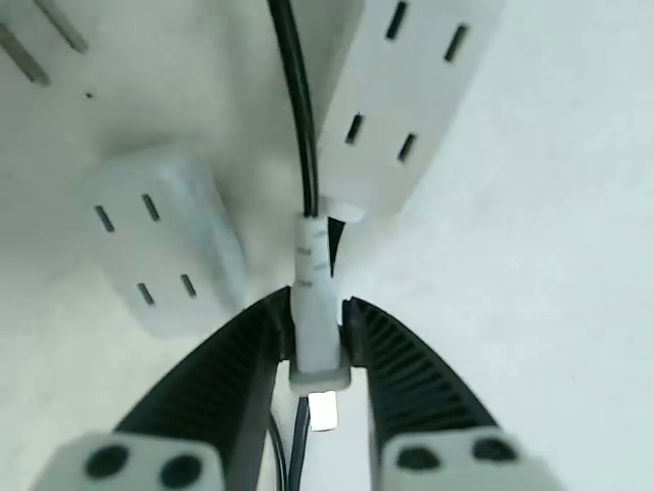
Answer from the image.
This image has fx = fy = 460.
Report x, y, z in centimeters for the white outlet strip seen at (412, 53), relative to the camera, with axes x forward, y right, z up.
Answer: [9.2, 1.5, 3.8]
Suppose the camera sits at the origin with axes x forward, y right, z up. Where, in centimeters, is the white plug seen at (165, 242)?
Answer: [11.3, -4.2, 0.1]
